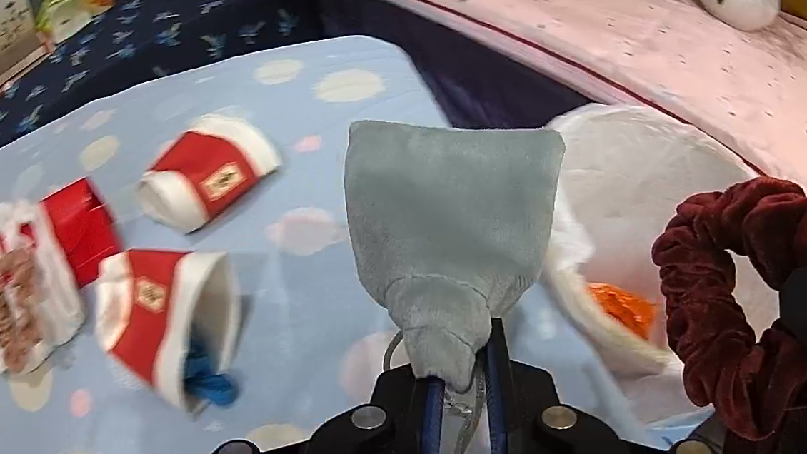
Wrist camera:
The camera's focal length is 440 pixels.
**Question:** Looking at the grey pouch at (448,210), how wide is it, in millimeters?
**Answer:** About 54 millimeters.

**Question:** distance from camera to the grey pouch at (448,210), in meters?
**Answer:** About 0.125 meters.

